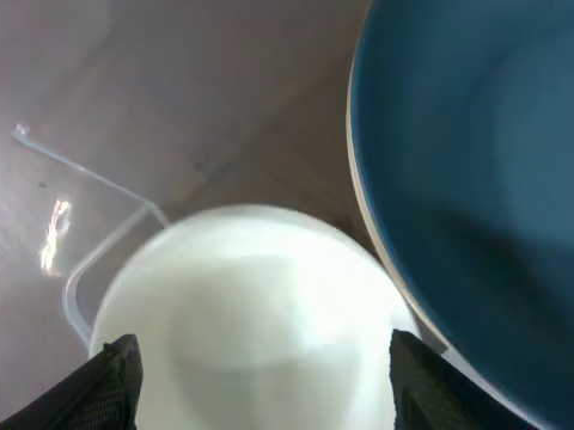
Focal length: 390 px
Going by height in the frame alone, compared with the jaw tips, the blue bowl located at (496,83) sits higher.
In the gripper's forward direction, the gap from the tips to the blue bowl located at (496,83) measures 9.2 centimetres.
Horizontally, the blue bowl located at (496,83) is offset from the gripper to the right.
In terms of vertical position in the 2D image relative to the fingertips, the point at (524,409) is further down.
